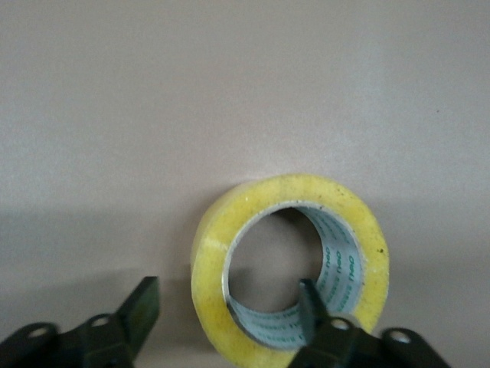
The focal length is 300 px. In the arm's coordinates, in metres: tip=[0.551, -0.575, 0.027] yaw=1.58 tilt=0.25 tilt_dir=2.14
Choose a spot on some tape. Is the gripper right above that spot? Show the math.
Tape: at (254, 339)
Going straight down, the gripper lands at: (228, 299)
Gap right in the picture ≈ 0.009 m
Gap up in the picture ≈ -0.014 m
Picture right, in the arm's axes = (cos(yaw), sin(yaw)) = (cos(1.58), sin(1.58)) = (-0.009, 1.000)
Picture up, in the arm's axes = (-sin(yaw), cos(yaw)) = (-1.000, -0.009)
Move = gap right * picture right + gap up * picture up = 0.009 * (-0.009, 1.000) + (-0.014) * (-1.000, -0.009) = (0.014, 0.009) m
New position = tip + move = (0.551, -0.575) + (0.014, 0.009) = (0.565, -0.566) m
Distance to move = sqrt(0.014^2 + 0.009^2) = 0.017 m
Lined up (within 0.02 m)? 0.017 < 0.02, so yes
